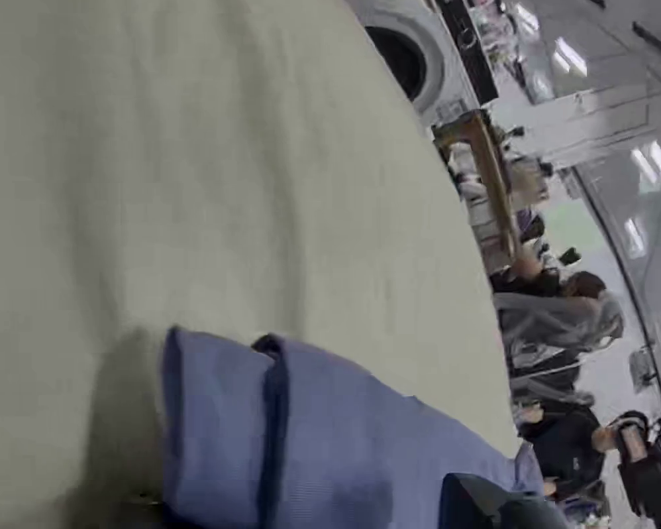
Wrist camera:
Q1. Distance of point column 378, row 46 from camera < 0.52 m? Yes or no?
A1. No

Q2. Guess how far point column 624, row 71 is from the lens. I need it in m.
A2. 5.07

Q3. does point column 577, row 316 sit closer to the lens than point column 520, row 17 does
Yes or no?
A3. Yes

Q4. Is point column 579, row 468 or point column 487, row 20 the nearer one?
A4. point column 487, row 20

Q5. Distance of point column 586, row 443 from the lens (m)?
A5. 1.37

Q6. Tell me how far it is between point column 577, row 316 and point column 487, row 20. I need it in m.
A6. 1.26

